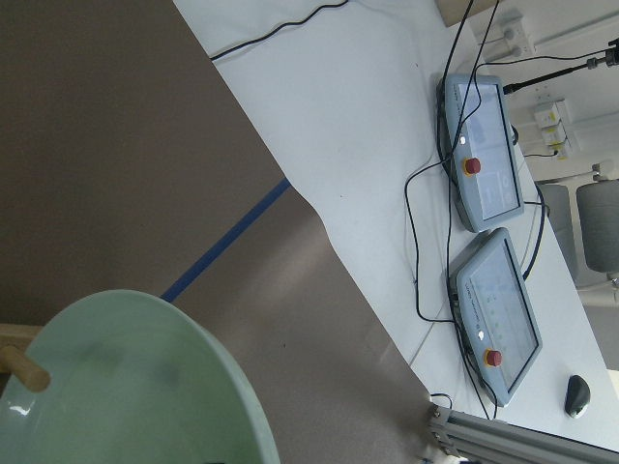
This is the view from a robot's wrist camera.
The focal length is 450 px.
Estimate the camera's range to the surface at column 5, row 416.
Answer:
Approx. 233 millimeters.
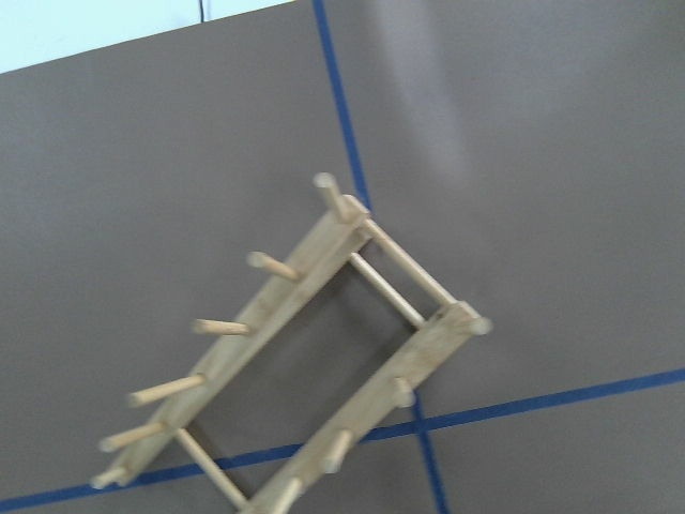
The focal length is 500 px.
Estimate the camera's range to the surface at column 669, row 35.
Answer:
Approx. 437 millimeters.
